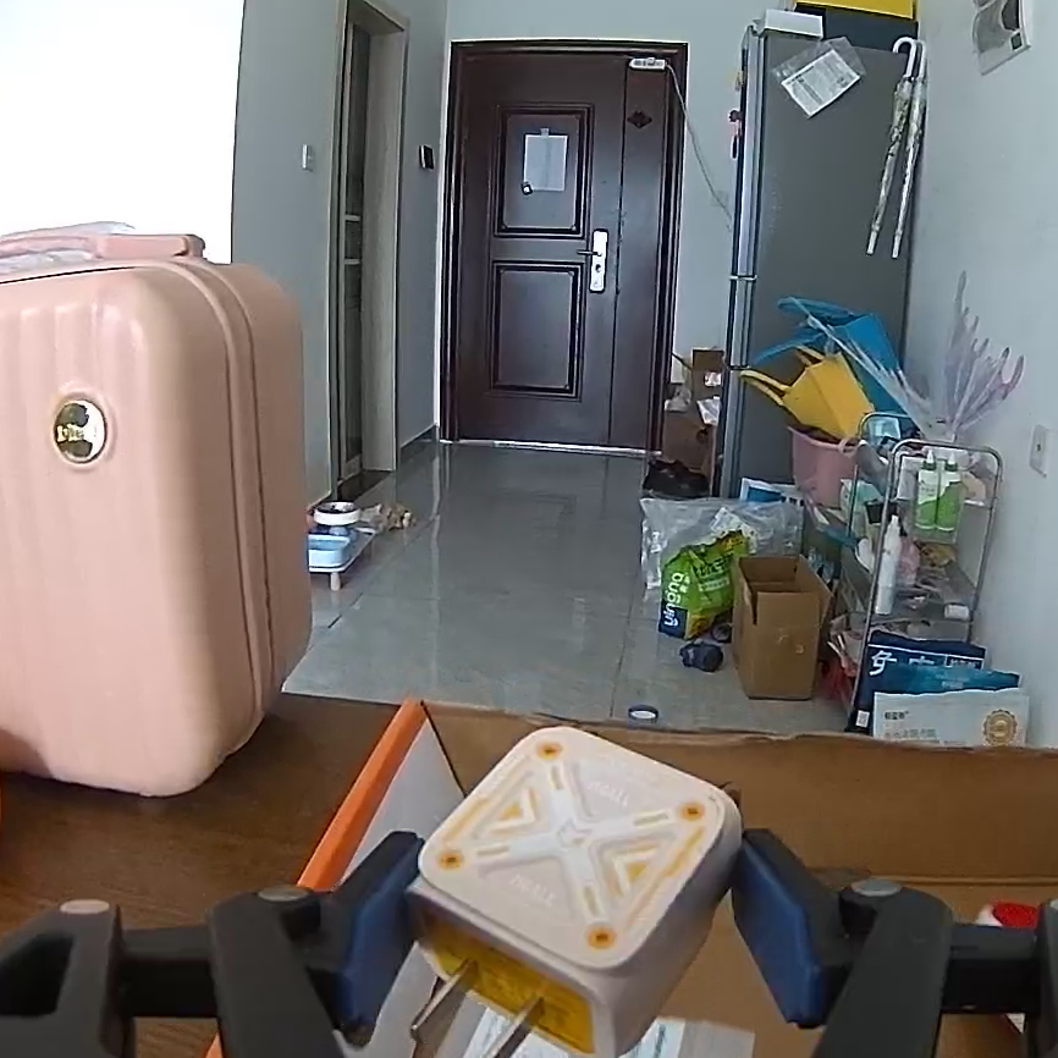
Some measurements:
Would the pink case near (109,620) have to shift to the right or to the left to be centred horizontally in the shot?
right
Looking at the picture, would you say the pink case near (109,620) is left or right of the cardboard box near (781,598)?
left
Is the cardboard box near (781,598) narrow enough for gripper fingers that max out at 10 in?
Yes.
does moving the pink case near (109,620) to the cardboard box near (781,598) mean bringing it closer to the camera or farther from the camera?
farther
